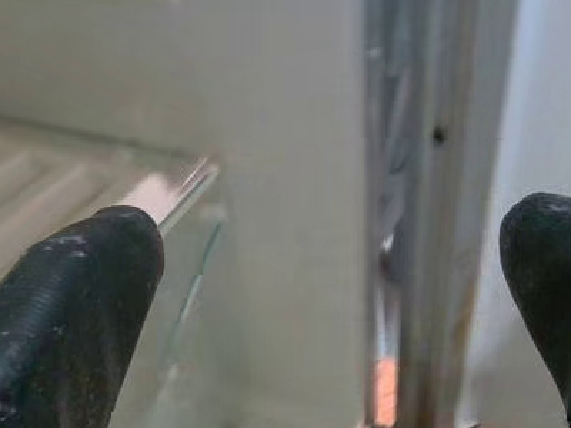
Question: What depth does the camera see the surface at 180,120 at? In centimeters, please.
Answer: 31.0 centimeters

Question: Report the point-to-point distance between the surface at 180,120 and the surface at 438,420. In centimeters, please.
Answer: 27.4 centimeters

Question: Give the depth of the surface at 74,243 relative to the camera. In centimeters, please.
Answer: 7.7 centimeters

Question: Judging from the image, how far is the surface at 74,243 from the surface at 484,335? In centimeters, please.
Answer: 30.8 centimeters

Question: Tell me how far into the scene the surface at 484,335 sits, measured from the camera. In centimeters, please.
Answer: 33.9 centimeters

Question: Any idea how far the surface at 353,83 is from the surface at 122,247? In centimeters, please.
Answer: 19.9 centimeters

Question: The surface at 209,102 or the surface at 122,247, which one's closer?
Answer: the surface at 122,247

